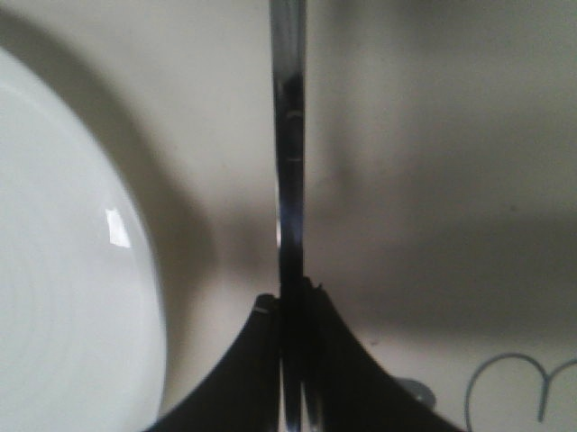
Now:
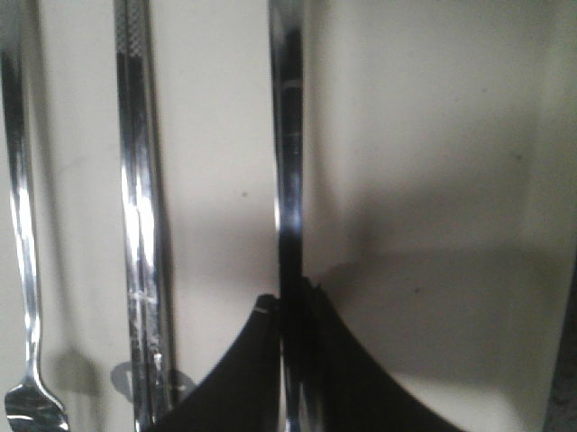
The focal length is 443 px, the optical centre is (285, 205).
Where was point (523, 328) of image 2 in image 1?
out of view
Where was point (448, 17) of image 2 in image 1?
out of view
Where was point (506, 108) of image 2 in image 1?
out of view
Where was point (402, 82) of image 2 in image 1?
out of view
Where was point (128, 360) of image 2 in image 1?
hidden
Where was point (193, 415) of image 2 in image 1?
on the gripper
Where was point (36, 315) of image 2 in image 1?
hidden
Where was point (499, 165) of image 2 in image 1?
out of view
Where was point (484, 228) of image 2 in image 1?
out of view
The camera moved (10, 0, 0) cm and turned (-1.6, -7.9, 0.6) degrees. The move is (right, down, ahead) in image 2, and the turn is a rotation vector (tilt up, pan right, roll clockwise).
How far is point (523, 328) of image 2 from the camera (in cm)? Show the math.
In image 1: out of view, so can't triangulate
Estimated depth ≈ 11.7 cm
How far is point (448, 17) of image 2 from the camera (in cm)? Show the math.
In image 1: out of view, so can't triangulate
Estimated depth ≈ 10.6 cm
